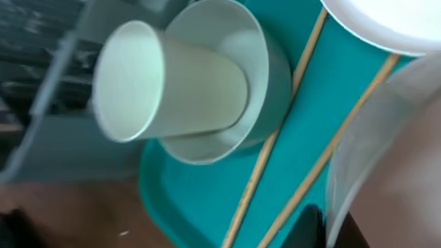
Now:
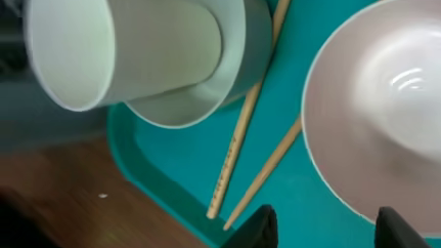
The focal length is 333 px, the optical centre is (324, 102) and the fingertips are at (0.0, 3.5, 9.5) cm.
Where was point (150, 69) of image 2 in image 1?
[186, 110]
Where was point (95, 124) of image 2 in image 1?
[127, 163]
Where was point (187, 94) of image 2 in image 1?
[213, 138]
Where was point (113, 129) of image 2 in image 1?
[144, 168]
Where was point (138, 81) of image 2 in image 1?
[176, 119]
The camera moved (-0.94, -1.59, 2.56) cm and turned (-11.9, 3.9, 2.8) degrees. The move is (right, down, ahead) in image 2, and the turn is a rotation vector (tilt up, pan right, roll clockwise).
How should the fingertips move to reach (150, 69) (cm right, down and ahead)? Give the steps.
In image 1: (186, 110)
Lens distortion: small
With the camera's turn undone = (186, 110) rotated by (11.9, -3.9, -2.8) degrees = (155, 47)
Parallax in y = 47 - 69 = -22 px
Pixels from centre = 47 - 102 = -55 px
Depth = (focal length * move down - pixels from centre * move ahead) / parallax = (333 * (-1.59) - (-55) * 2.56) / (-22) = (-529.47 - (-140.8)) / (-22) = -388.67 / (-22) = 17.7 cm
Right of the camera = (x - centre x) * depth / focal length = (150 - 324) * 17.7 / 333 = -9.2 cm
Down from the camera = (y - centre y) * depth / focal length = (69 - 102) * 17.7 / 333 = -1.8 cm
Offset = (right, down, depth) - fingertips = (-9.2, -1.8, 17.7) - (0.0, 3.5, 9.5) = (-9.2, -5.3, 8.2) cm
If I closed now, would that point be between the fingertips? no
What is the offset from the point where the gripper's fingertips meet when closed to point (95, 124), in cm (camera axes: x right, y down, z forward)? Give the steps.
In image 1: (127, 163)
Lens distortion: small
With the camera's turn undone = (127, 163) rotated by (11.9, -3.9, -2.8) degrees = (101, 105)
Parallax in y = 105 - 124 = -19 px
Pixels from centre = 105 - 102 = 3 px
Depth = (focal length * move down - pixels from centre * move ahead) / parallax = (333 * (-1.59) - 3 * 2.56) / (-19) = (-529.47 - 7.68) / (-19) = -537.15 / (-19) = 28.3 cm
Right of the camera ≈ -19.7 cm
Down from the camera ≈ 1.9 cm
Offset = (right, down, depth) - fingertips = (-19.7, 1.9, 28.3) - (0.0, 3.5, 9.5) = (-19.7, -1.6, 18.8) cm
If I closed now, would that point be between the fingertips? no
